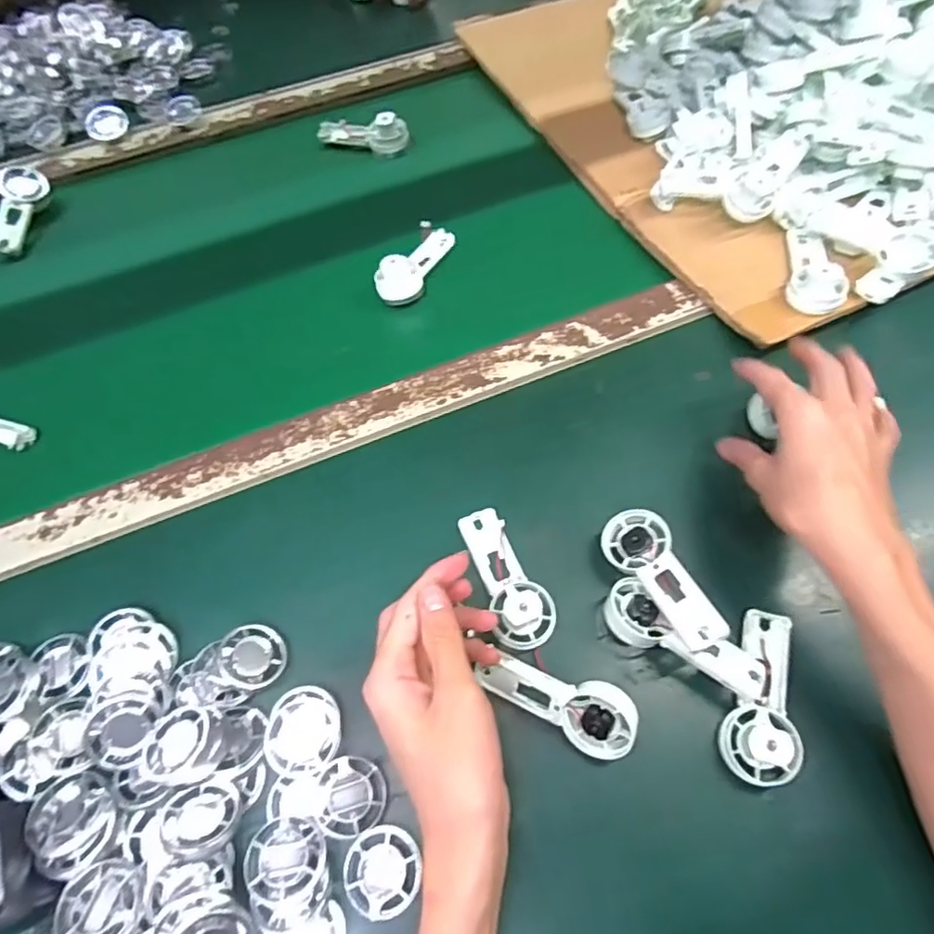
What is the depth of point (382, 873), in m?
0.308
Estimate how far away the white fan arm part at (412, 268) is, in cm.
53.0
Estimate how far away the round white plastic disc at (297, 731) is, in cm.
34.1
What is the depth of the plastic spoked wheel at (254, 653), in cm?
36.1
